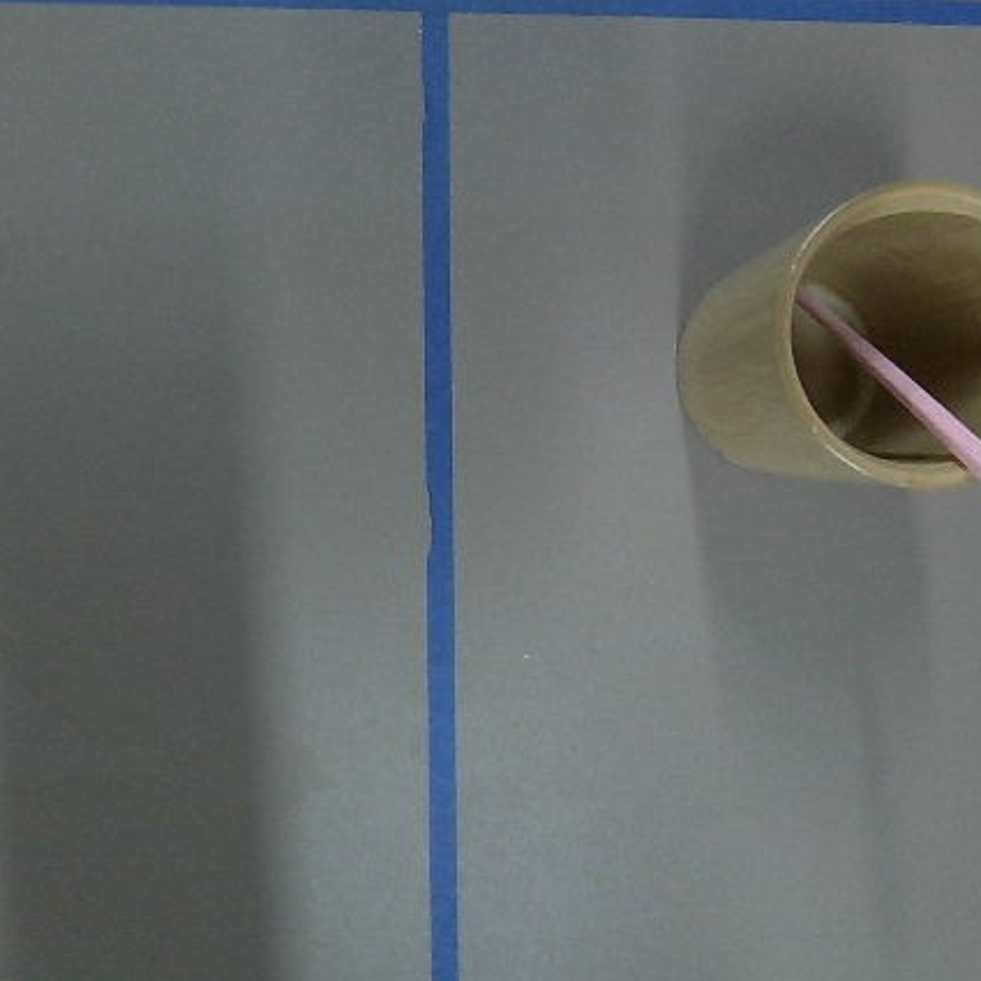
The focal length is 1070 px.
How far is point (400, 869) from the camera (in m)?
0.394
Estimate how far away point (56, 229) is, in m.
0.381
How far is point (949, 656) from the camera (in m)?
0.414
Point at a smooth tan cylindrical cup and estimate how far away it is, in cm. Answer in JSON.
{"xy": [940, 273], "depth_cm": 32.9}
